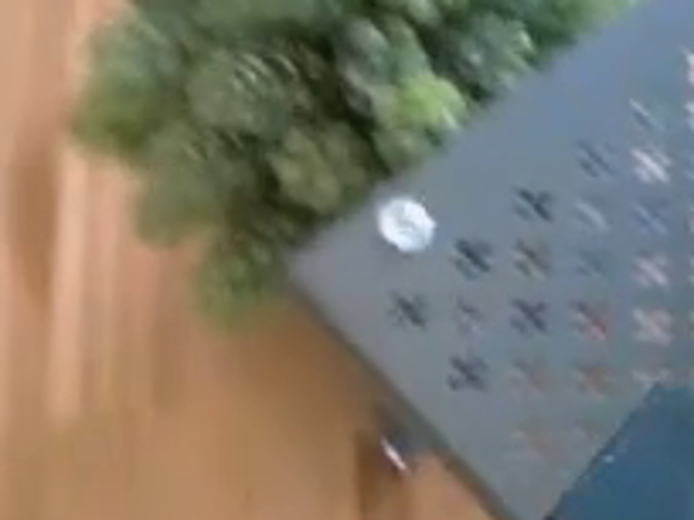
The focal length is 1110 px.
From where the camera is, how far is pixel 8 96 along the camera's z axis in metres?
0.392

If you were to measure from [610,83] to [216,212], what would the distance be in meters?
0.087

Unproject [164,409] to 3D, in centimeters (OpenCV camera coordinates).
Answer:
(-5.1, 4.3, 34.4)

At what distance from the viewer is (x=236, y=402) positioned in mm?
342

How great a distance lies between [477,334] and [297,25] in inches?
3.14

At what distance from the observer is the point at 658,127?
0.203 metres

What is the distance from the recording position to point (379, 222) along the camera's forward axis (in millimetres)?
210

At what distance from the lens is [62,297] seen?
1.188ft

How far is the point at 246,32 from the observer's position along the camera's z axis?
9.35 inches

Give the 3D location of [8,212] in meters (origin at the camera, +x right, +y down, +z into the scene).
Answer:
(-0.102, -0.015, 0.376)

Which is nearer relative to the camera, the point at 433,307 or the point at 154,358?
the point at 433,307

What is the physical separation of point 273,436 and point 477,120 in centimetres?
15.2

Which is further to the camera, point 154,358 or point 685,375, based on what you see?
point 154,358

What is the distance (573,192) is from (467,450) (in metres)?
0.052

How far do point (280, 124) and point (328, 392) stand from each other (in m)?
0.127

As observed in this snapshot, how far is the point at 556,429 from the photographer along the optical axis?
18.9 cm

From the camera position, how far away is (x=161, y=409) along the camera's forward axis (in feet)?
1.128

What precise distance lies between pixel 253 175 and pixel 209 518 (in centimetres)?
13.1

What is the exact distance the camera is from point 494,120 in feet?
0.700

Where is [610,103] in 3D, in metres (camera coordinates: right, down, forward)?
(0.051, -0.030, 0.209)
